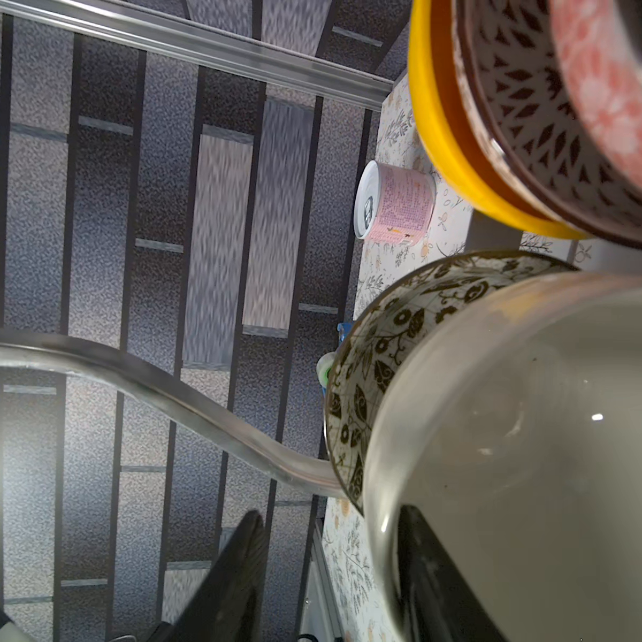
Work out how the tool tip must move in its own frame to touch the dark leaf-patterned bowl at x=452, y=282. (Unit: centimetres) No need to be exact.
right by 4 centimetres, up by 4 centimetres, forward by 6 centimetres
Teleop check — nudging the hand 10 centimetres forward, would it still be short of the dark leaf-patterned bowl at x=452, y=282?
nope
